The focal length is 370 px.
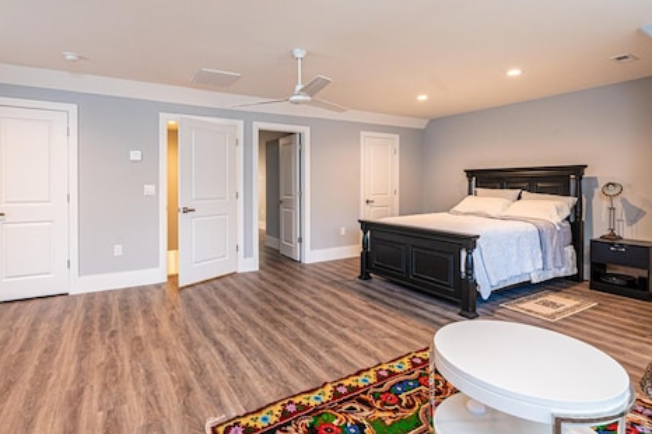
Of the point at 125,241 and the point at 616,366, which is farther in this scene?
the point at 125,241

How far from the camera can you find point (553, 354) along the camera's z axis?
1606 mm

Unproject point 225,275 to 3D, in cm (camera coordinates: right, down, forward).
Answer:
(-132, 74, 490)

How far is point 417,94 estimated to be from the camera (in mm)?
4787

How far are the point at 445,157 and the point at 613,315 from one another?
11.8 feet

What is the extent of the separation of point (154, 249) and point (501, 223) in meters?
4.13

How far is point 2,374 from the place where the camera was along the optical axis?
7.87 ft

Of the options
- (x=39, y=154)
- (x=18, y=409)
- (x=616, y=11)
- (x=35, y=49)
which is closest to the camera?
(x=18, y=409)

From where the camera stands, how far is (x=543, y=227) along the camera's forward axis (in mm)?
4259

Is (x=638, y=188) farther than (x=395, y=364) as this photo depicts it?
Yes

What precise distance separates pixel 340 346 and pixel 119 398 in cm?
145

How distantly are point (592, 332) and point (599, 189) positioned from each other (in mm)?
2339

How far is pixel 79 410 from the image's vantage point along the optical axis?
2.04 meters

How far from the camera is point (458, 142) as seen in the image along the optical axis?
6.22m

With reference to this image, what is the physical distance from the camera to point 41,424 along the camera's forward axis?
1924 mm

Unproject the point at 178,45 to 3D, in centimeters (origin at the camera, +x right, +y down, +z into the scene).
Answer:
(-128, -149, 306)

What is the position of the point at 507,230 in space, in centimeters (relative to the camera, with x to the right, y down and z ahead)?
(186, 12, 385)

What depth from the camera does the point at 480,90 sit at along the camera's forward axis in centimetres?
459

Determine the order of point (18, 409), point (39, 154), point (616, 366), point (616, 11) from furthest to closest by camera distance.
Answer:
point (39, 154)
point (616, 11)
point (18, 409)
point (616, 366)

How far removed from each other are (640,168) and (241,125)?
4849 millimetres

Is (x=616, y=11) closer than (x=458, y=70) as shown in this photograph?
Yes

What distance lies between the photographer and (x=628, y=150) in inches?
170

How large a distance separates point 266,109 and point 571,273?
4.48 meters
